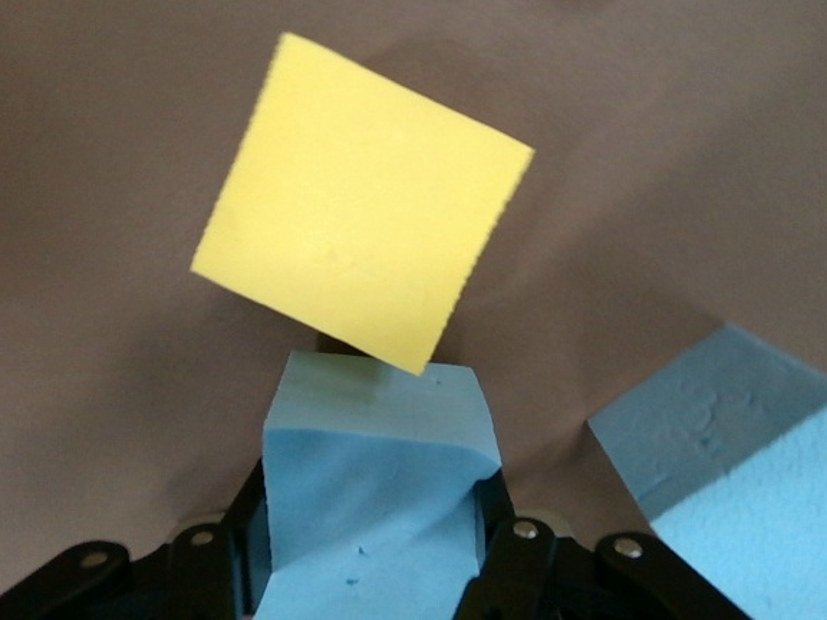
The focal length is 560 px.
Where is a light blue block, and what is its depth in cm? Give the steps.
Location: (376, 451)
Opposite edges: (266, 485), (471, 492)
Apparent size = √((471 − 266)² + (492 − 485)²) = 205 px
True size ≈ 4.7 cm
Depth = focal length × true size / apparent size = 560 × 4.7 / 205 = 12.8 cm
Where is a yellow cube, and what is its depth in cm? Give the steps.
Location: (363, 197)
Opposite edges: (240, 151), (474, 263)
Apparent size = √((474 − 240)² + (263 − 151)²) = 259 px
True size ≈ 5.9 cm
Depth = focal length × true size / apparent size = 560 × 5.9 / 259 = 12.8 cm
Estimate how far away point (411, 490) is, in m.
0.127
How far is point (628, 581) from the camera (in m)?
0.096
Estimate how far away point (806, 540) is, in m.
0.137
